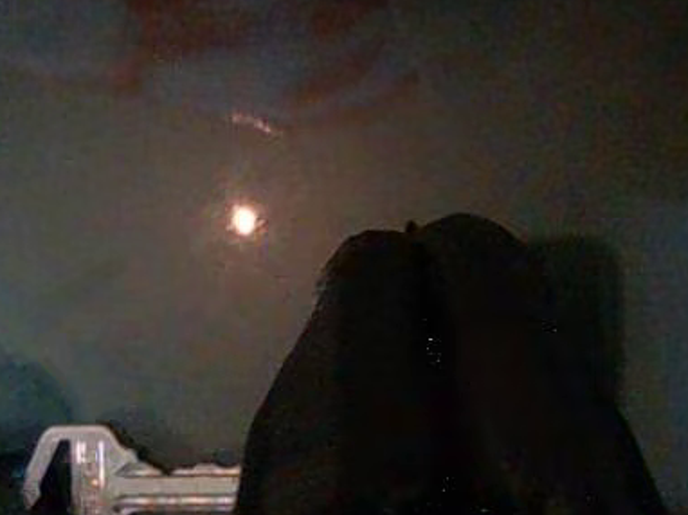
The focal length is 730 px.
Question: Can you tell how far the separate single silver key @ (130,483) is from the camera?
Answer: 0.125m

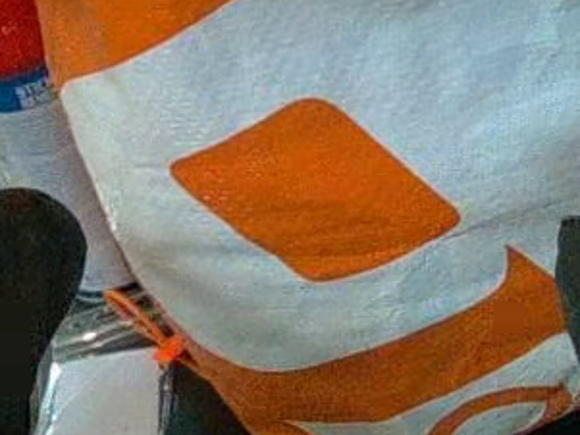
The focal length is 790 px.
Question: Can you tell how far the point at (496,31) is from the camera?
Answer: 0.186m

